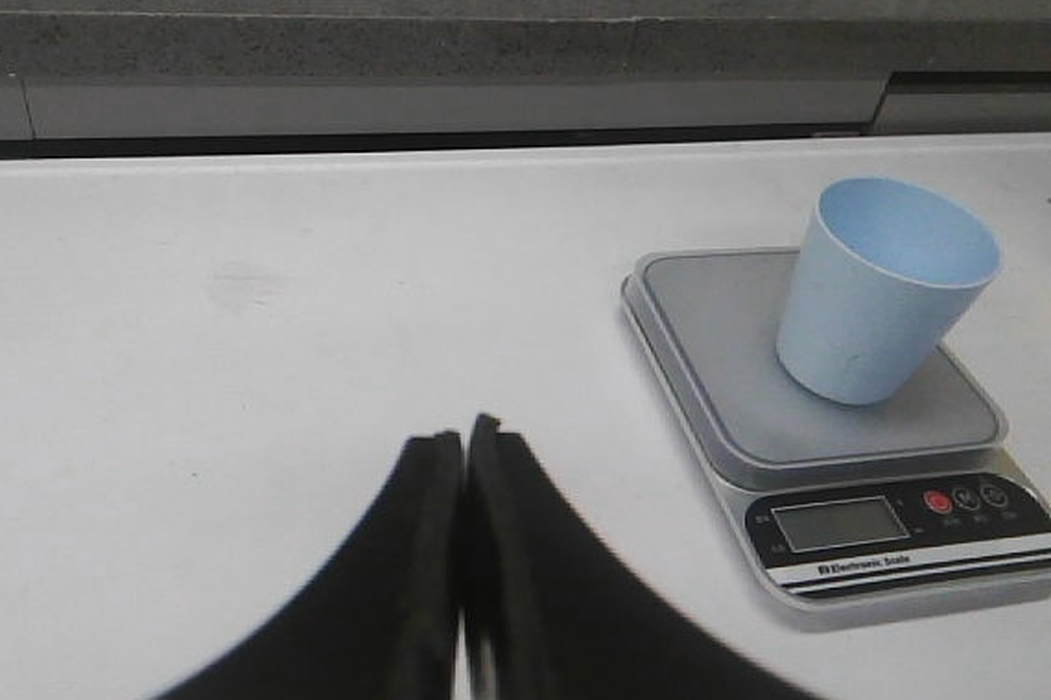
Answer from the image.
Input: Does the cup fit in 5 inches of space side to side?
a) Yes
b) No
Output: a)
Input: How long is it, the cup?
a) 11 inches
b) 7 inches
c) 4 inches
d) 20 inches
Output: c)
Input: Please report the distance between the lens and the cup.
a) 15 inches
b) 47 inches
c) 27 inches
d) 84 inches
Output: a)
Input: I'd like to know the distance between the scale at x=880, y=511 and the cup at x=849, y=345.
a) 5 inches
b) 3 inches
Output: b)
